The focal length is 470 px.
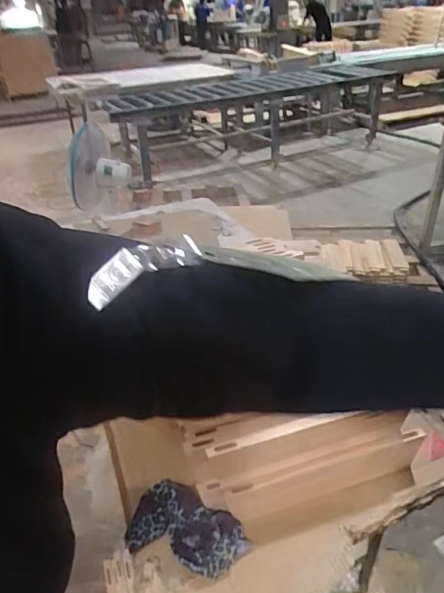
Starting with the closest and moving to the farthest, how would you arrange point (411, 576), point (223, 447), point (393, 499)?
point (223, 447) → point (393, 499) → point (411, 576)

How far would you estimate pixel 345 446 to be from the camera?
780 millimetres

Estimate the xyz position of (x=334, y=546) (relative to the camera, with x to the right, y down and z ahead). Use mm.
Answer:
(176, 391, 730)

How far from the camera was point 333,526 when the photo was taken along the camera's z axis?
0.758m

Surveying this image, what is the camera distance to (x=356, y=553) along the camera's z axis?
119.0 cm

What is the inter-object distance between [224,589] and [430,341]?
61.0cm

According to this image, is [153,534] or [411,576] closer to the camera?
[153,534]

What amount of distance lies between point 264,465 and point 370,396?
1.814ft

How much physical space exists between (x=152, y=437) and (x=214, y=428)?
0.265 m

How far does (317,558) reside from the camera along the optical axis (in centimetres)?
71.5

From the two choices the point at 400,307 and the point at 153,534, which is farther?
the point at 153,534

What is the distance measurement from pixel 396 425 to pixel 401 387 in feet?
2.058

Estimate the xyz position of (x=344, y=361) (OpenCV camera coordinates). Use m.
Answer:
(0.059, 0.032, 0.226)

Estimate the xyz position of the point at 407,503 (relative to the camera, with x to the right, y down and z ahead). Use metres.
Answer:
(0.317, 0.353, 0.797)

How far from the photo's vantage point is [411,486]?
81.5 cm

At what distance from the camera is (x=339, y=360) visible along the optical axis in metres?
0.225

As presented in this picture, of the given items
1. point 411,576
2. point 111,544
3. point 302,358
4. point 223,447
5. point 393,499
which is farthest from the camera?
point 111,544

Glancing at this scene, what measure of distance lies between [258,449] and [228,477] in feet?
0.207

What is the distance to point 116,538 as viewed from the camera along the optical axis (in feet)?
5.011

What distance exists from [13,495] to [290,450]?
57.6 centimetres

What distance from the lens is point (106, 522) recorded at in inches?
60.91

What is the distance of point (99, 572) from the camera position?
1.485 meters
